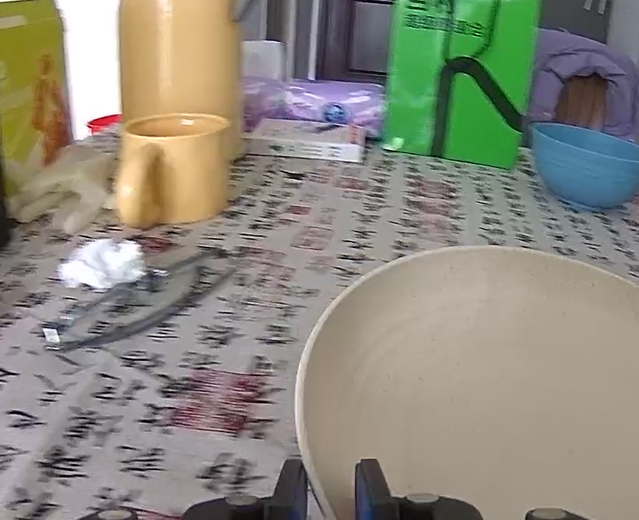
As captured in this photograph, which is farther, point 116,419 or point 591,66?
point 591,66

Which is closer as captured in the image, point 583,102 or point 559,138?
point 559,138

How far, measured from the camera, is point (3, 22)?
0.443m

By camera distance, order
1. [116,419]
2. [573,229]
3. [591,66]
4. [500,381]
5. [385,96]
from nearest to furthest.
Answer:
[500,381], [116,419], [573,229], [385,96], [591,66]

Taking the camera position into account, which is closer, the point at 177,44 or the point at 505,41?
the point at 177,44

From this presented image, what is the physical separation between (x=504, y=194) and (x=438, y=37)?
213 millimetres

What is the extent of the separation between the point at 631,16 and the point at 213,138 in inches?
109.90

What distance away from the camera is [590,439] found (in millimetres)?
201

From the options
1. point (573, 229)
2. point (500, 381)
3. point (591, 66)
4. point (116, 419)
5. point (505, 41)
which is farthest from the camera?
point (591, 66)

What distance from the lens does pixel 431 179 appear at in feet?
2.083

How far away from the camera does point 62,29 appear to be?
562mm

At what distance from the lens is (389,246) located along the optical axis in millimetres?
460

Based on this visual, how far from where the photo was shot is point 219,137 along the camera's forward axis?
47.3cm

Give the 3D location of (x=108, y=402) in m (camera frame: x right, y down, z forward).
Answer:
(-0.106, 0.069, 0.272)

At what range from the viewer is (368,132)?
0.755 m

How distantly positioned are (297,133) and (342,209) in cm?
19.9

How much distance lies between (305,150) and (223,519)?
603 mm

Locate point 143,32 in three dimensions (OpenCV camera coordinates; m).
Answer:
(-0.177, -0.234, 0.543)

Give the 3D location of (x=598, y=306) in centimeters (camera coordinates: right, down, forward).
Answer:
(12.2, 1.8, 23.4)

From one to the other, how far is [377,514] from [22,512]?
178mm

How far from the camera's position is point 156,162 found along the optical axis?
44.9 cm

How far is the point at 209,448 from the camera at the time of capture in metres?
0.249

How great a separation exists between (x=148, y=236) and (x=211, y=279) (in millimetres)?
94
